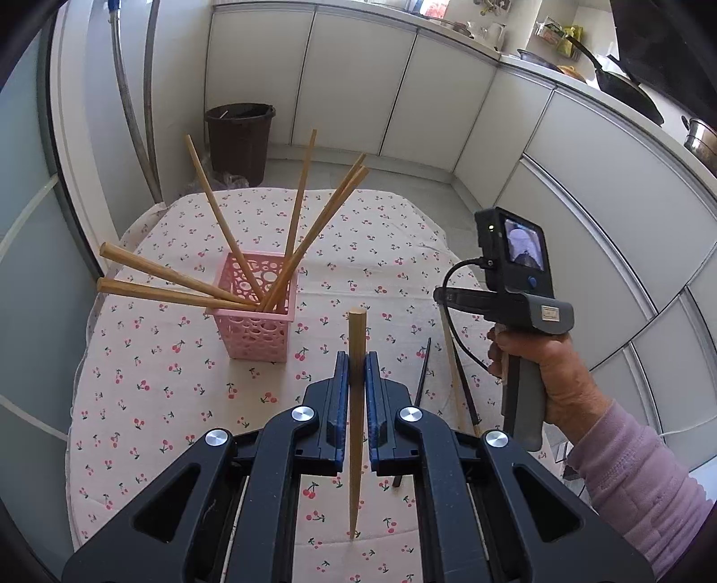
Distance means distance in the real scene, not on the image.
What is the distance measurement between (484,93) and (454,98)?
158 millimetres

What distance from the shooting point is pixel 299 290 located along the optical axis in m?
0.366

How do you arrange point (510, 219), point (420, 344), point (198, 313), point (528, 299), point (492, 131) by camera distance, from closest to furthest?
point (528, 299) < point (510, 219) < point (198, 313) < point (420, 344) < point (492, 131)

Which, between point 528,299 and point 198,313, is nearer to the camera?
point 528,299

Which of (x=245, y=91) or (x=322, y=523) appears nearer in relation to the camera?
(x=322, y=523)

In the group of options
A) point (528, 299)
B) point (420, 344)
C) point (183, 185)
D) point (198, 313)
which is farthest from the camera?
point (183, 185)

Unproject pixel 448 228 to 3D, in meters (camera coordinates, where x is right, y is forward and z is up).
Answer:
(0.364, 1.056, 0.258)

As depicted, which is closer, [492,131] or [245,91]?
[245,91]

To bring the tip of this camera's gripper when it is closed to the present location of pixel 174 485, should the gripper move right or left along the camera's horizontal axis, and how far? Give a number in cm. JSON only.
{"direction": "left", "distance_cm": 4.5}

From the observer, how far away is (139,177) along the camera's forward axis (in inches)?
19.16

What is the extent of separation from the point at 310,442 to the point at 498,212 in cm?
22.8

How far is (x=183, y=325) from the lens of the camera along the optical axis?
28.8cm

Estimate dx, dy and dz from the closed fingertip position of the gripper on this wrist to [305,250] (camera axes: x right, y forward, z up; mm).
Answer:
(-47, 108, 72)

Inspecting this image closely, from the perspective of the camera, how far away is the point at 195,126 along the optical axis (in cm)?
78.8

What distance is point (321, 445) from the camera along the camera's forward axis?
2.73 inches

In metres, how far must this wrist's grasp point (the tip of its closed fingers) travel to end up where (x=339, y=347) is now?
0.198

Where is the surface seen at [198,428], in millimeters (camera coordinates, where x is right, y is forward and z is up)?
(-162, 222, -137)

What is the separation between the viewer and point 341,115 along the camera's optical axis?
981mm

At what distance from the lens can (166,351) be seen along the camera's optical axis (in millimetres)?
261

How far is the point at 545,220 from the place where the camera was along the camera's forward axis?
74.0 cm

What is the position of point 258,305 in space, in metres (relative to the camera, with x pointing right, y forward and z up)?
(-0.098, 0.260, -0.012)

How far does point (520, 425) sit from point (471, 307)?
0.112m

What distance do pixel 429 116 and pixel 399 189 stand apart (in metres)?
0.376

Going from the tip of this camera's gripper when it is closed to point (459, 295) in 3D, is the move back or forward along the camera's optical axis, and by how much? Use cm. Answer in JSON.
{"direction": "forward", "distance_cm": 10.3}

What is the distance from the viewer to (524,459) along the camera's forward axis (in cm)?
5.3

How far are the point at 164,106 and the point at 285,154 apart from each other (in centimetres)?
62.4

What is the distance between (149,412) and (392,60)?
124.9 centimetres
